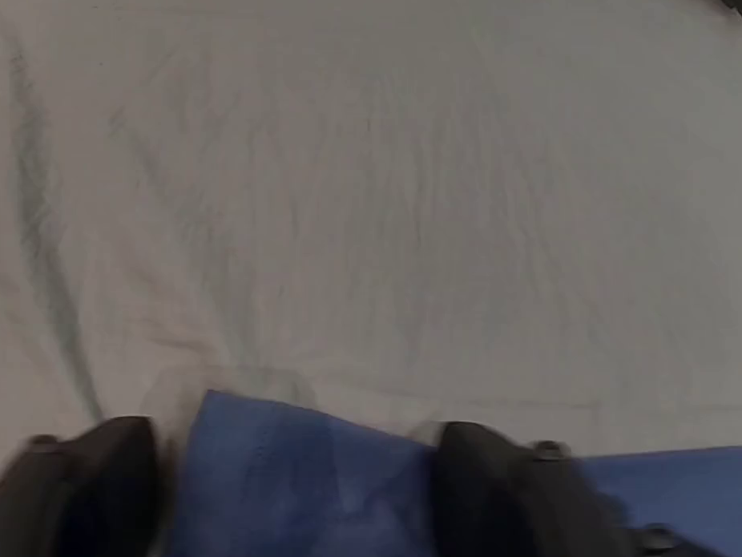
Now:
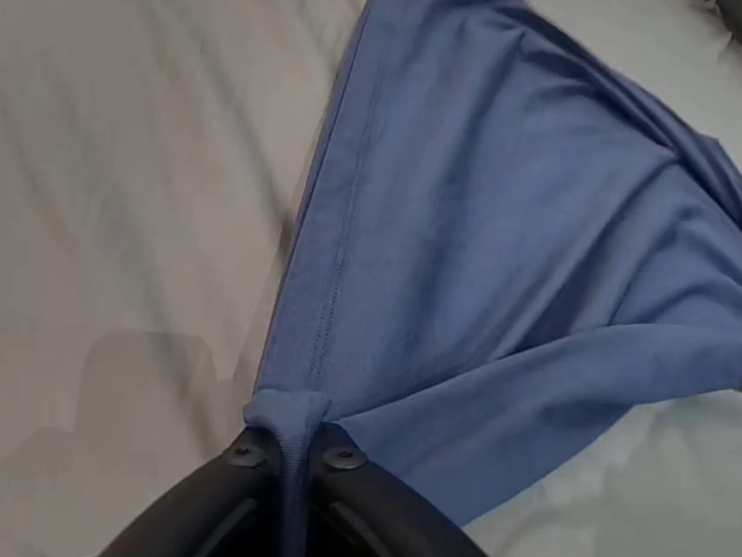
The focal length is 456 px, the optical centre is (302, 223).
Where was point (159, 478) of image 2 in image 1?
out of view
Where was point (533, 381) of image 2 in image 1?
out of view
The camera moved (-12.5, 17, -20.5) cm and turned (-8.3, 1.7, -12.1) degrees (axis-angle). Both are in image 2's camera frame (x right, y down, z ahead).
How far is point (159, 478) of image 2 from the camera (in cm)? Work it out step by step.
Same point in image 1: out of view, so can't triangulate
Estimated depth ≈ 14.1 cm
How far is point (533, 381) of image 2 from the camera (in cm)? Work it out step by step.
Same point in image 1: out of view, so can't triangulate
Estimated depth ≈ 15.9 cm
